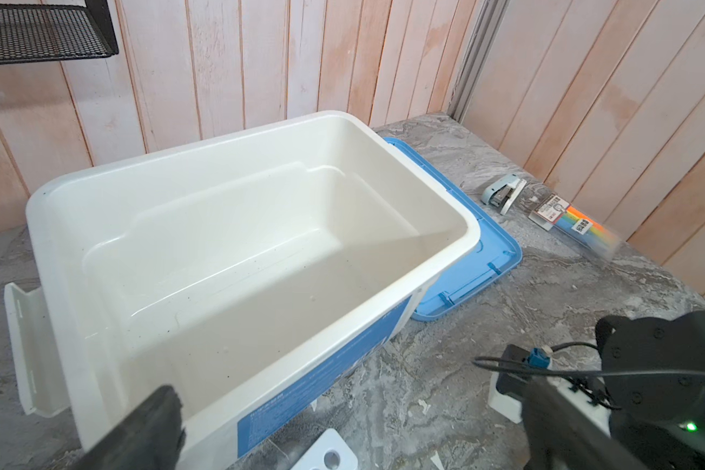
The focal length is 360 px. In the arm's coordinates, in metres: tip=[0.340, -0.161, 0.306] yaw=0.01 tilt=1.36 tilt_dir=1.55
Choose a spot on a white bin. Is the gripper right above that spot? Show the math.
White bin: pixel (237, 259)
Spot straight below the gripper: below the image
Error right in the image ≈ -0.103 m
Error up in the image ≈ 0.274 m
Image right, in the arm's axes = (cos(yaw), sin(yaw)) = (cos(0.01), sin(0.01)) = (1.000, 0.010)
Image up, in the arm's axes = (-sin(yaw), cos(yaw)) = (-0.010, 1.000)
Move = error right × image right + error up × image up = -0.103 × (1.000, 0.010) + 0.274 × (-0.010, 1.000) = (-0.106, 0.273) m
Goal = tip + move = (0.340, -0.161) + (-0.106, 0.273) = (0.234, 0.112) m
Distance to move = √((-0.106)² + 0.273²) = 0.293 m
Lined up (within 0.02 m)? 0.293 ≥ 0.02, so no
